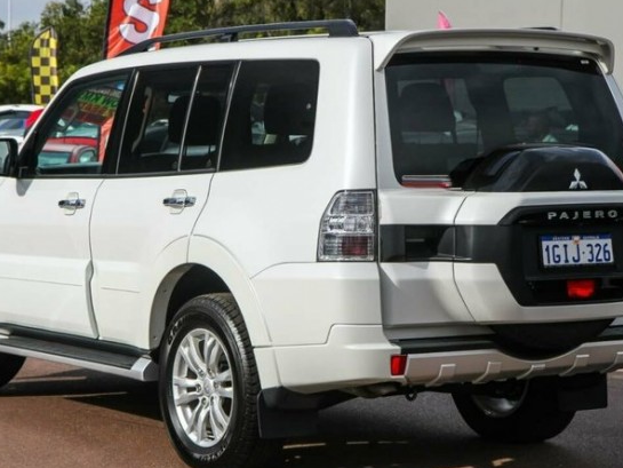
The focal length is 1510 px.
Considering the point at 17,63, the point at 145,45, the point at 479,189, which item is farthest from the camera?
the point at 17,63

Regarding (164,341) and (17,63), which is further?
(17,63)

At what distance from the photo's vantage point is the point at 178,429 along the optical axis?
7159 millimetres

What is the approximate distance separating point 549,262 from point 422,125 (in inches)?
31.5

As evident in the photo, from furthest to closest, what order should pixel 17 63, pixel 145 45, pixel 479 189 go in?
pixel 17 63
pixel 145 45
pixel 479 189

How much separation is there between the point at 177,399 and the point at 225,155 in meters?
1.19

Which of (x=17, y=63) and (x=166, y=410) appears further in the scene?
(x=17, y=63)

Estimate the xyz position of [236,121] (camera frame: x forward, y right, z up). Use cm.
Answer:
(708, -35, 52)

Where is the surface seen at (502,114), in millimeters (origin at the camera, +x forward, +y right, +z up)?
(6805, 855, 532)

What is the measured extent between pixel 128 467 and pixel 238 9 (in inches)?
1713

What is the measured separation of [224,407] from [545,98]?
2.05m

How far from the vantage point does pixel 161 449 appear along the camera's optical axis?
7.69 m

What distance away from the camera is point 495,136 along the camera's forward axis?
6.75 metres

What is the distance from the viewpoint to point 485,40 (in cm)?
677

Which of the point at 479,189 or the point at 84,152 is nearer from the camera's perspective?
the point at 479,189

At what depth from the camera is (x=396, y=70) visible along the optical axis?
21.6 ft

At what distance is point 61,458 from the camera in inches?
294

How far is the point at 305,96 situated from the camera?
22.0 ft

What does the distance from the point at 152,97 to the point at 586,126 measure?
221 cm

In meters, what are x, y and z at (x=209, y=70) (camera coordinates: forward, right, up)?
(7.36, -0.49, 0.79)

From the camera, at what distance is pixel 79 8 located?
7175 cm

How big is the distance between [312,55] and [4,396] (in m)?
3.76

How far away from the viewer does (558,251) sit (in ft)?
21.1
